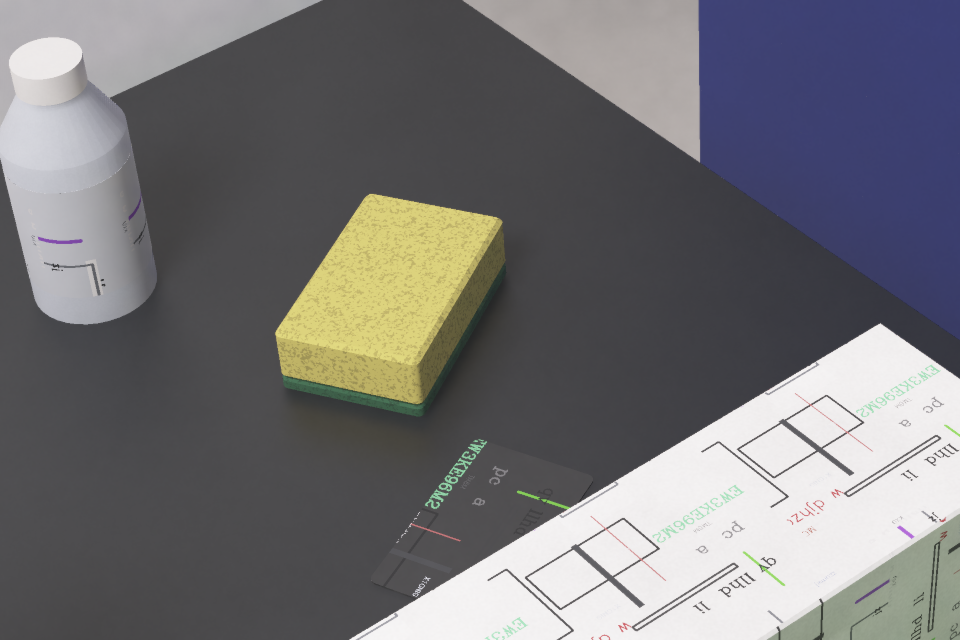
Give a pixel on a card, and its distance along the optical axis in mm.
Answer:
(478, 515), 941 mm

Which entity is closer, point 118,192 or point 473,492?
point 473,492

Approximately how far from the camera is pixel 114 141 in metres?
1.001

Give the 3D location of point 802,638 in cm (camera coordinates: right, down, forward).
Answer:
(7.1, 7.0, 53.1)

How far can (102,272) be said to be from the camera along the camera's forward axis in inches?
40.50

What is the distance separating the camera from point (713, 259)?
3.445ft

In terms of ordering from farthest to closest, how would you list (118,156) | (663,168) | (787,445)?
(663,168)
(118,156)
(787,445)

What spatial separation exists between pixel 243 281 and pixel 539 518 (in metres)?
0.200

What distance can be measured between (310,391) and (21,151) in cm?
15.4

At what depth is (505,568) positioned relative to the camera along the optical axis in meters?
0.542

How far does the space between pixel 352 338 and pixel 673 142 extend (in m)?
1.364

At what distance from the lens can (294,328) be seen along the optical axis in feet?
3.235

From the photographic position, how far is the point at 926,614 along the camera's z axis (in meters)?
0.561

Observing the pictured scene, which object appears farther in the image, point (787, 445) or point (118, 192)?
point (118, 192)

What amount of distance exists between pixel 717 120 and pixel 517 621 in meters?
0.962

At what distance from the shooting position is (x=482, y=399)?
0.992m

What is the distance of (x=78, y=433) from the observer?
0.993 m

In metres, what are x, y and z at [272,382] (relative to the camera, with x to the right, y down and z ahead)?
(-0.086, 0.026, 1.009)
